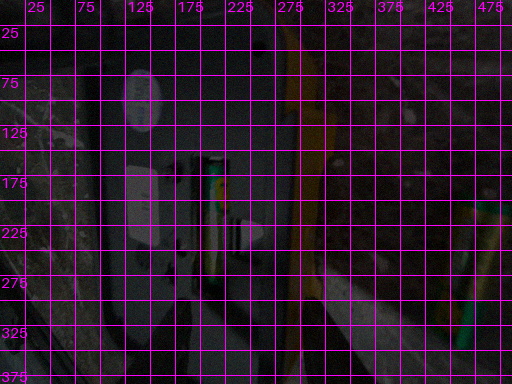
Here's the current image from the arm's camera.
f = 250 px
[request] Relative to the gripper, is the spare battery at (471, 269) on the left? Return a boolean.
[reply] False
